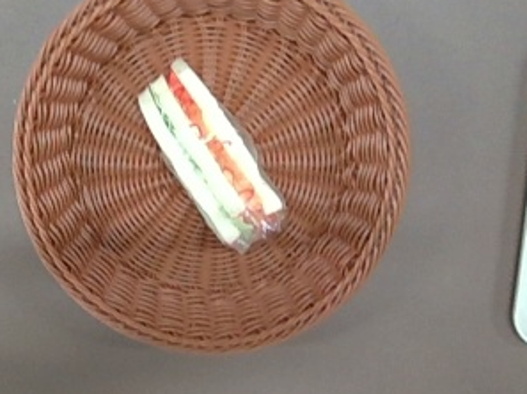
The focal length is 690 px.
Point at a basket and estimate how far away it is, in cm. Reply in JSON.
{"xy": [284, 54], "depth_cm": 52.1}
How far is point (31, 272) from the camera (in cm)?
59.0
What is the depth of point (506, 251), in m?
0.58
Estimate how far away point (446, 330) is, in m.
0.60
